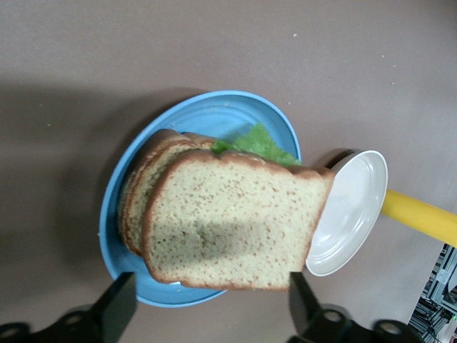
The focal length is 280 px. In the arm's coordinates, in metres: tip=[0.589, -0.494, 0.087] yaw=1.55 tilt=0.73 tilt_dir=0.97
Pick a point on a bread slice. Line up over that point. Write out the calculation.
Bread slice: pixel (232, 217)
Where the gripper would land: (183, 246)
Offset right in the picture ≈ 0.036 m
Offset up in the picture ≈ 0.013 m
Picture right, in the arm's axes = (cos(yaw), sin(yaw)) = (cos(1.55), sin(1.55)) = (0.021, 1.000)
Picture up, in the arm's axes = (-sin(yaw), cos(yaw)) = (-1.000, 0.021)
Move = offset right × picture right + offset up × picture up = 0.036 × (0.021, 1.000) + 0.013 × (-1.000, 0.021) = (-0.012, 0.036) m
Target = tip + move = (0.589, -0.494) + (-0.012, 0.036) = (0.577, -0.458) m
Length of the move = √((-0.012)² + 0.036²) = 0.038 m
Lined up before the move (within 0.02 m)? 0.038 ≥ 0.02, so no
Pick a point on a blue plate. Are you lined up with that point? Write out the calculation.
Blue plate: pixel (224, 114)
Where the gripper would land: (183, 246)
Offset right in the picture ≈ 0.073 m
Offset up in the picture ≈ 0.070 m
Picture right, in the arm's axes = (cos(yaw), sin(yaw)) = (cos(1.55), sin(1.55)) = (0.021, 1.000)
Picture up, in the arm's axes = (-sin(yaw), cos(yaw)) = (-1.000, 0.021)
Move = offset right × picture right + offset up × picture up = 0.073 × (0.021, 1.000) + 0.070 × (-1.000, 0.021) = (-0.068, 0.074) m
Target = tip + move = (0.589, -0.494) + (-0.068, 0.074) = (0.521, -0.420) m
Length of the move = √((-0.068)² + 0.074²) = 0.100 m
Lined up (within 0.02 m)? 0.100 ≥ 0.02, so no
